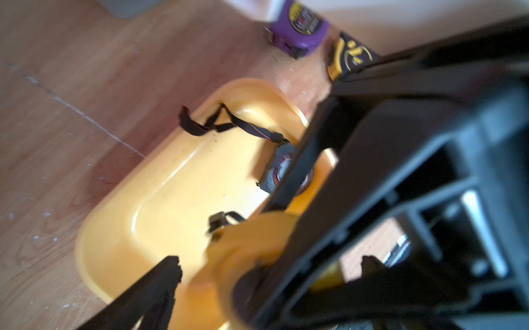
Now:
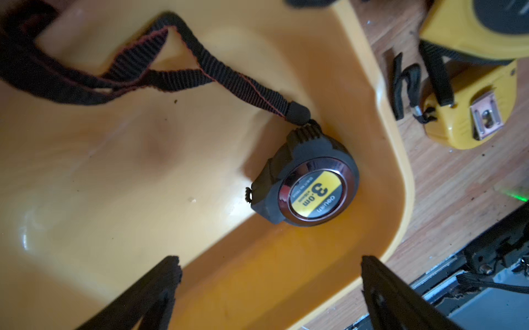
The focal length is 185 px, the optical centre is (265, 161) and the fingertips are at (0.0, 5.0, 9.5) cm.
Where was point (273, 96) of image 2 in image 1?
[264, 130]
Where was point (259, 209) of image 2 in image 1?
[264, 187]
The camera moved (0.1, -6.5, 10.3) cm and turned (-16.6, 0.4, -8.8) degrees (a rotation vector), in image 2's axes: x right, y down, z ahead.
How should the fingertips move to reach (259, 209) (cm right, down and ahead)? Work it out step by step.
Same point in image 1: (264, 187)
Lens distortion: small
With the camera's turn undone = (264, 187) rotated by (16.6, -0.4, 8.8) degrees = (263, 133)
Shift in y = 133 - 209 = -76 px
Pixels from centre = 133 - 161 = -28 px
Depth = (focal length · move down - pixels from centre · move ahead) / shift = (185 · (-6.5) - (-28) · 10.3) / (-76) = (-1202.5 - (-288.4)) / (-76) = -914.1 / (-76) = 12.0 cm
Right of the camera ≈ -0.4 cm
Down from the camera ≈ 2.9 cm
From the fingertips = (right, down, depth) - fingertips = (-0.4, 2.9, 12.0) - (0.0, 5.0, 9.5) = (-0.4, -2.1, 2.5) cm
Would closing now pinch that exact spot? no
